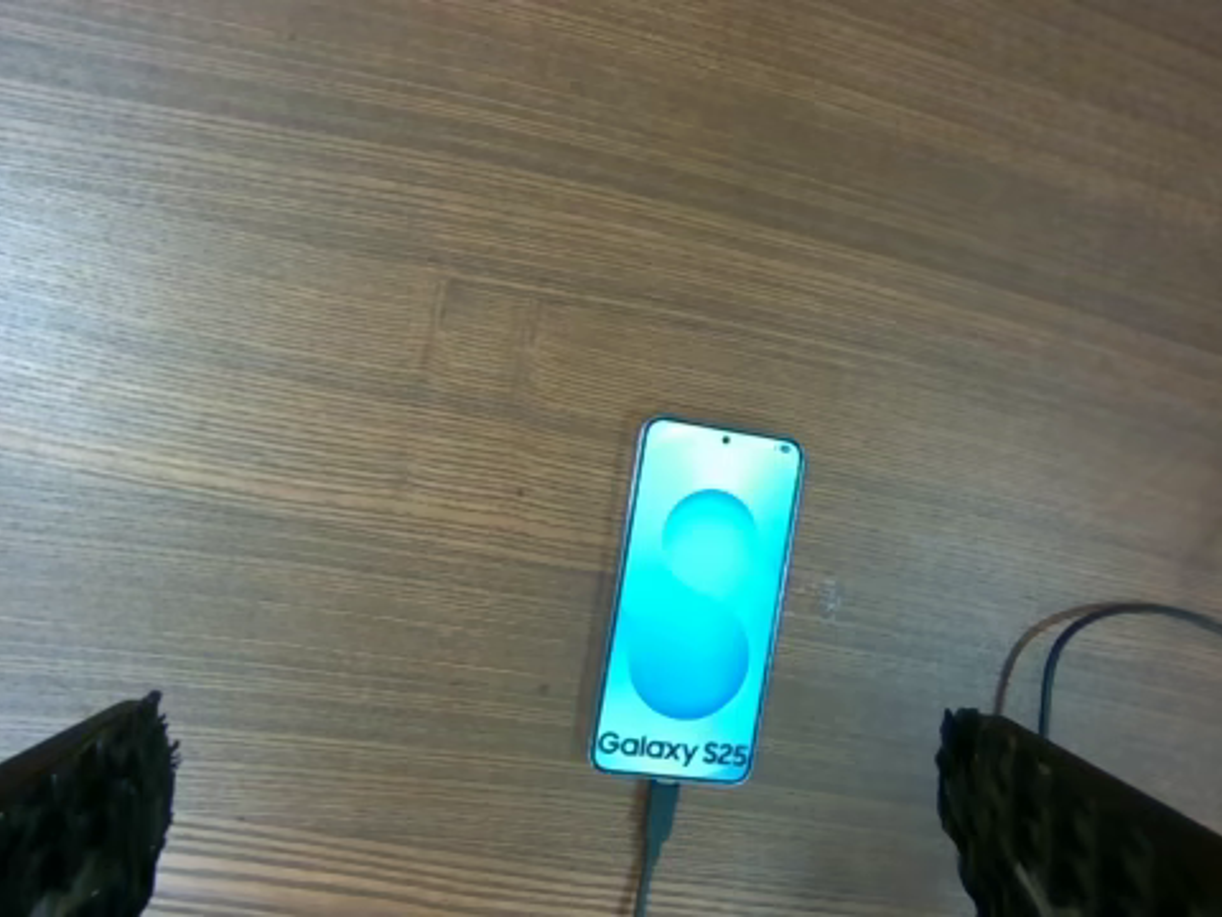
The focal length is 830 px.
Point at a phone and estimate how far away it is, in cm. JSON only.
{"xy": [714, 472], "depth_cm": 33.8}
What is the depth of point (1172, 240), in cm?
38.7
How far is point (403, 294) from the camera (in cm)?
32.2
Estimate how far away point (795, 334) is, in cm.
35.3
